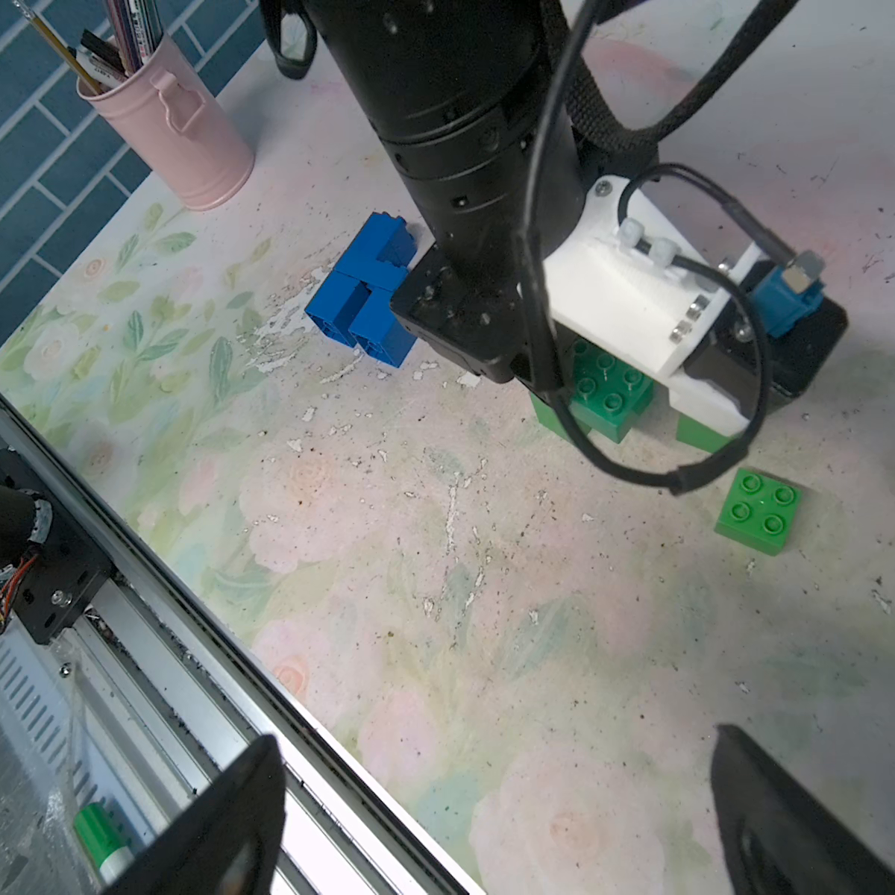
Q1. One statement says the green square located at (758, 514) is right of the image centre; another says it is left. Which should be rejected, the second or the first?
A1. the second

Q2. If someone said the camera shows the green square on the gripper's right, would you agree or disagree?
A2. agree

